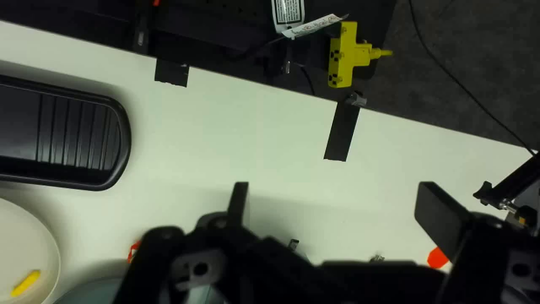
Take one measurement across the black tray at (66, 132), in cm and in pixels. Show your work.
True size ≈ 14.9 cm
Edge pixels: (56, 186), (67, 89)
Apparent size = √((67 − 56)² + (186 − 89)²) = 98 px
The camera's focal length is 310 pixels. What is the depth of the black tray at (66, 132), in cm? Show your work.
Distance = focal length × true size / apparent size = 310 × 14.9 / 98 = 47.1 cm
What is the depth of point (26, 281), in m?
0.52
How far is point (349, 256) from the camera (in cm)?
69.4
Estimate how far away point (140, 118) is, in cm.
49.5
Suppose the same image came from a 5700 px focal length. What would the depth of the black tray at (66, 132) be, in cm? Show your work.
Distance = focal length × true size / apparent size = 5700 × 14.9 / 98 = 866.6 cm
